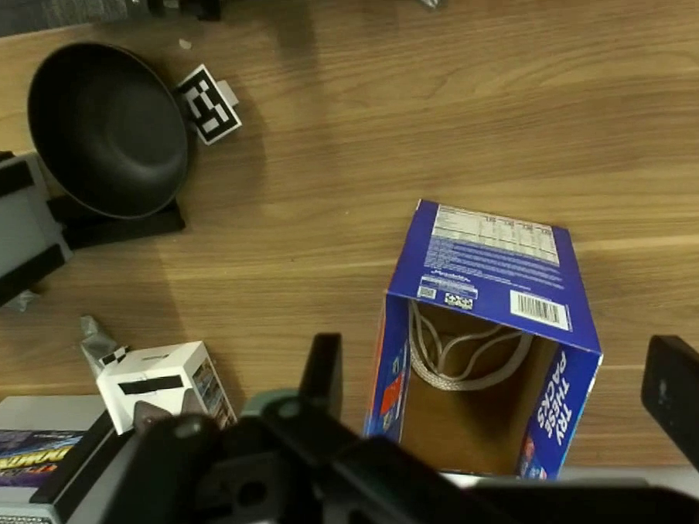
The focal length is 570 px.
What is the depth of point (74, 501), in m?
0.658
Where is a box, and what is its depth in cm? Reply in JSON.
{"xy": [487, 266], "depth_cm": 47.9}
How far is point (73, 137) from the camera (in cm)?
60.2
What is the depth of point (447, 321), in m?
0.677
